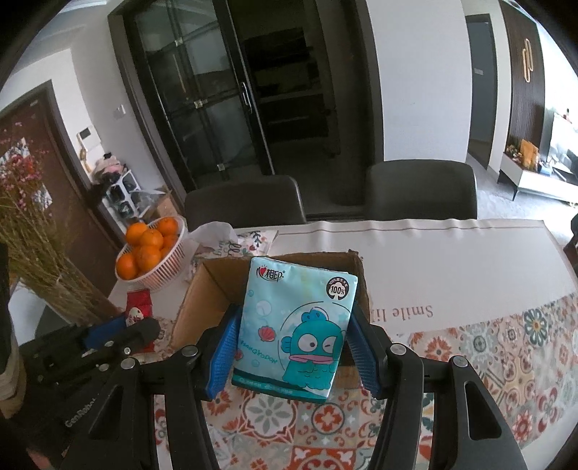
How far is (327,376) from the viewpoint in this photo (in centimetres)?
9.1

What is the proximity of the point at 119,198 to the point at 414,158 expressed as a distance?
2193 mm

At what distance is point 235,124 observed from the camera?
1259 mm

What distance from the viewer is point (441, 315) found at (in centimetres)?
32.8

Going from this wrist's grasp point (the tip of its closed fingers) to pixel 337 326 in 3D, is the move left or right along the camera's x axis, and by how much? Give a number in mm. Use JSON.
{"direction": "right", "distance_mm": 19}

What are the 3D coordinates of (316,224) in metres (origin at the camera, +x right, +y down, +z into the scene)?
(0.061, -0.062, 0.563)

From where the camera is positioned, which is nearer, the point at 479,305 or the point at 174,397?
the point at 174,397

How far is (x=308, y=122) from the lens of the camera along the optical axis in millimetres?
2697

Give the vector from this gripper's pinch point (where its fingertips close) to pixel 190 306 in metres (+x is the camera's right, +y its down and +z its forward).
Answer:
(-0.144, 0.044, 0.154)

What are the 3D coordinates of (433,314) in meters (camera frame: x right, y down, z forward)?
(0.258, 0.120, 0.335)

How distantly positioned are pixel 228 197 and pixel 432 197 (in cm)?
57.6

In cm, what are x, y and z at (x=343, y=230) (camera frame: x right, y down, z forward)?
(12.5, -4.4, 53.1)

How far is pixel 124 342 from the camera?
0.351 feet

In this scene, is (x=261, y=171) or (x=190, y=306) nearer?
(x=190, y=306)

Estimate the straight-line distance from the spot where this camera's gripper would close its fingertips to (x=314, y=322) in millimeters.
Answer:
36

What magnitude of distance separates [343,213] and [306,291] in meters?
1.645

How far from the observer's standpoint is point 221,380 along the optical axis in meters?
0.074

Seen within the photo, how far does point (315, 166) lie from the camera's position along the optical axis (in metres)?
2.320

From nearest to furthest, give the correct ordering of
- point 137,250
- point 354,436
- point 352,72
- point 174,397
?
point 174,397, point 354,436, point 137,250, point 352,72

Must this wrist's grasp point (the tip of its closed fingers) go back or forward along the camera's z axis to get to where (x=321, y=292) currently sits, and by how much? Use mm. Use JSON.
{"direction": "back", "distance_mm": 32}

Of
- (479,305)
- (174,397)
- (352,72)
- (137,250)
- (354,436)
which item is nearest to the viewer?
(174,397)

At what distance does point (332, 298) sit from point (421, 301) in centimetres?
35.4

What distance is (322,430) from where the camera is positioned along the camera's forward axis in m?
0.247

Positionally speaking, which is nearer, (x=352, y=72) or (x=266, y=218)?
(x=266, y=218)

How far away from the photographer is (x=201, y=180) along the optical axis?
161.7cm

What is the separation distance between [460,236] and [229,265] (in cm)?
52.6

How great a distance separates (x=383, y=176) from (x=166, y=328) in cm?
65.1
